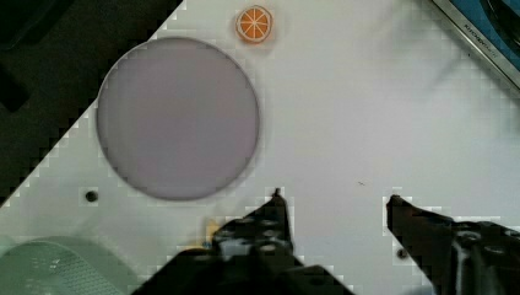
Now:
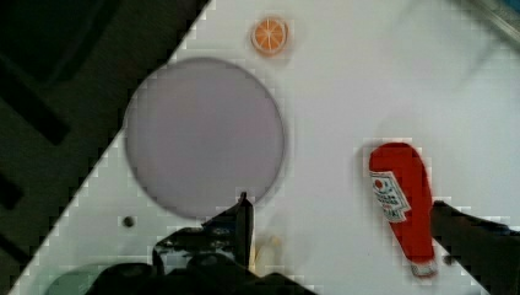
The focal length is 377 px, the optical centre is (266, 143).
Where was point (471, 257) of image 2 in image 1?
on the gripper
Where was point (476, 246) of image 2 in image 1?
on the gripper
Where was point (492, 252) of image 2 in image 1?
on the gripper
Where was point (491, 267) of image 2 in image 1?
on the gripper
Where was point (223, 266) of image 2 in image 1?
on the gripper
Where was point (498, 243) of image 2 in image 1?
on the gripper
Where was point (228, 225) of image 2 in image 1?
on the gripper
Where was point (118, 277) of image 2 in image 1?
on the gripper
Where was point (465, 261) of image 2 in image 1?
on the gripper
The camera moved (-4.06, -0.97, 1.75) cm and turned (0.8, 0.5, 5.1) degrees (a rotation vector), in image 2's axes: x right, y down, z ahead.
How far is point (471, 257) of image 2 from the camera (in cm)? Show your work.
Same point in image 1: it moves with the camera, so can't triangulate
Depth by eye ≈ 13.8 cm
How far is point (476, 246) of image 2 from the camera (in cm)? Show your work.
Same point in image 1: it moves with the camera, so can't triangulate
Depth by eye ≈ 13.5 cm
